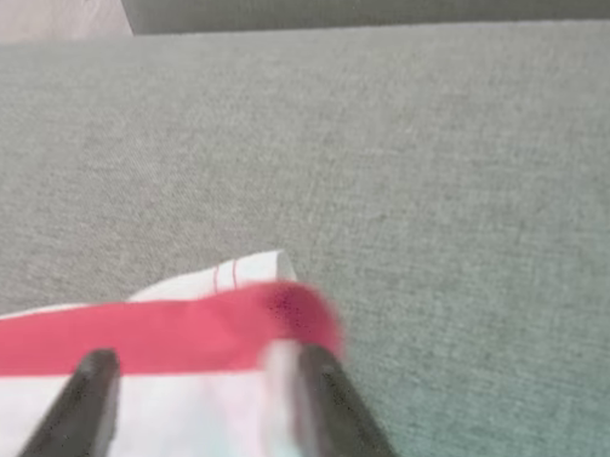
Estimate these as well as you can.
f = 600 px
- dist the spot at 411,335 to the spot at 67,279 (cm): 9.9
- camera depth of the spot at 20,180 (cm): 20.0
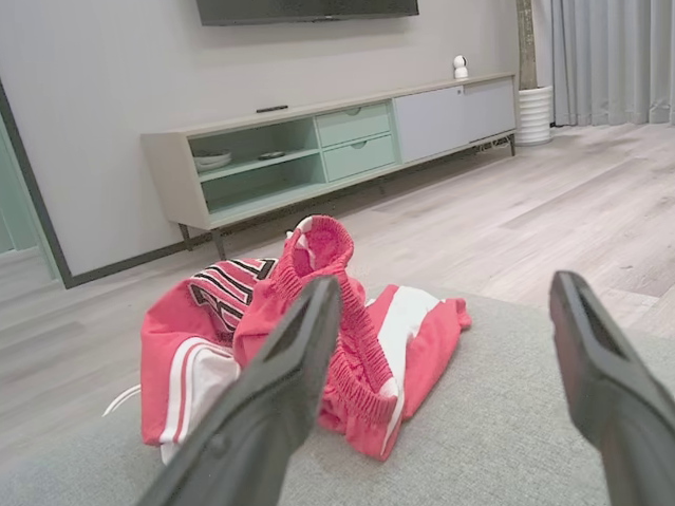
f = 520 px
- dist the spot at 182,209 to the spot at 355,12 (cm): 130.9
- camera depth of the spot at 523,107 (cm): 324.6
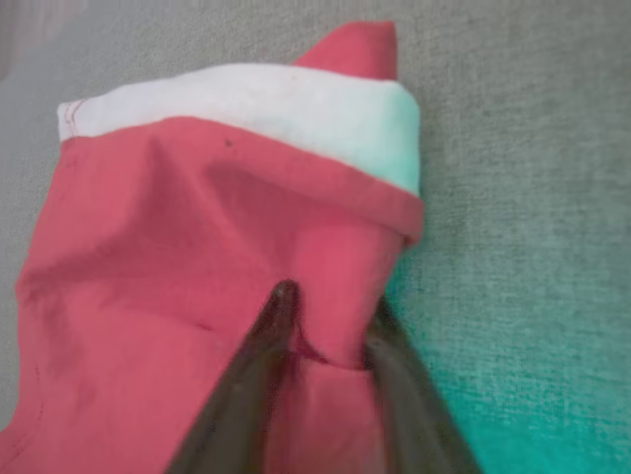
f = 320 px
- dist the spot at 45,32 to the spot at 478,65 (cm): 162.5
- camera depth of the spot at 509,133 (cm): 8.5
